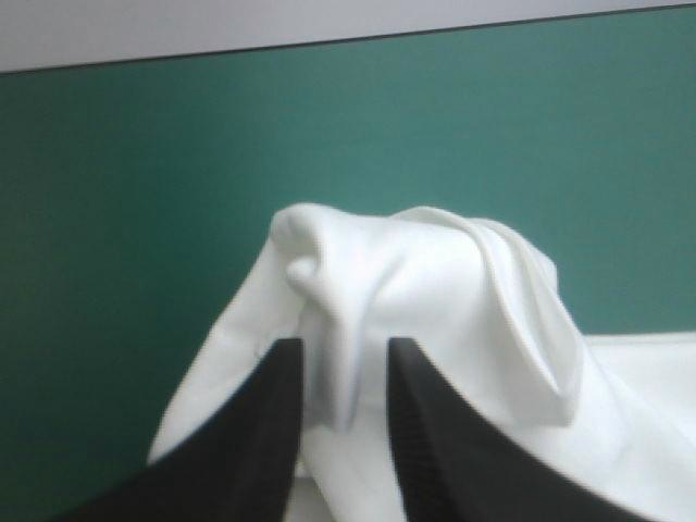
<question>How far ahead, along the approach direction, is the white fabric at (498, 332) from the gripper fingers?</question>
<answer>The approach depth from the fingertips to the white fabric at (498, 332) is about 4cm.</answer>
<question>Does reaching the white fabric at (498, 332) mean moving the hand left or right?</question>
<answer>The lateral correction needed for the white fabric at (498, 332) is to the right.</answer>
